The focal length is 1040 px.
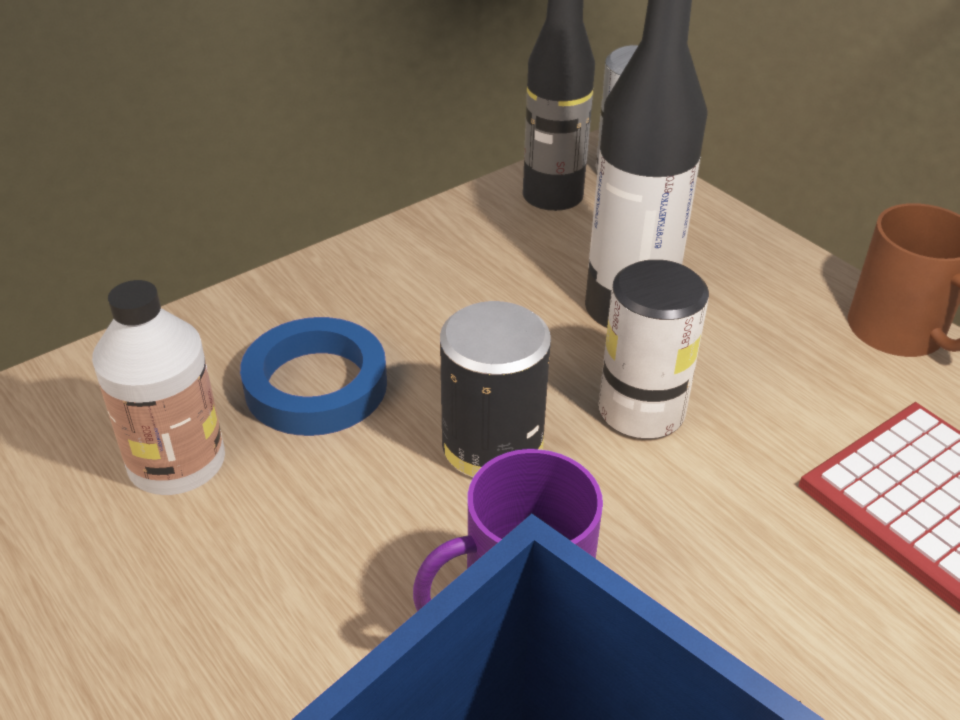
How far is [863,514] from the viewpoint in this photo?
2.310ft

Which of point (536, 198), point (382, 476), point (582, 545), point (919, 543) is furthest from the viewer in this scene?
point (536, 198)

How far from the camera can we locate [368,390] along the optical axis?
776mm

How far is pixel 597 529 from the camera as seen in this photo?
576mm

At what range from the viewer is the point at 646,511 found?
72.2cm

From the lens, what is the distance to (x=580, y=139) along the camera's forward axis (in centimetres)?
96.1

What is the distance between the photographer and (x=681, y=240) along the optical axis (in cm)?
82.1

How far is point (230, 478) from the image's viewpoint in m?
0.742

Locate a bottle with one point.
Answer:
(158, 393)

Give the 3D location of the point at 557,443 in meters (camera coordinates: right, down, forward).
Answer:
(0.057, 0.062, 0.771)

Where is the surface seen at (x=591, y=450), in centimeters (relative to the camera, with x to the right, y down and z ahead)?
(8.2, 6.6, 76.6)

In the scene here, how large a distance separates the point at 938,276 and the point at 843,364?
0.325ft

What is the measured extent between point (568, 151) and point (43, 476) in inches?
20.74

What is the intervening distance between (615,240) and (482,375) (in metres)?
0.204

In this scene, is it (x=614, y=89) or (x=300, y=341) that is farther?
(x=300, y=341)

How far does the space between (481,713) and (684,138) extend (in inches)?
17.64

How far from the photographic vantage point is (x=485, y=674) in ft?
1.487

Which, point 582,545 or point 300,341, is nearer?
point 582,545
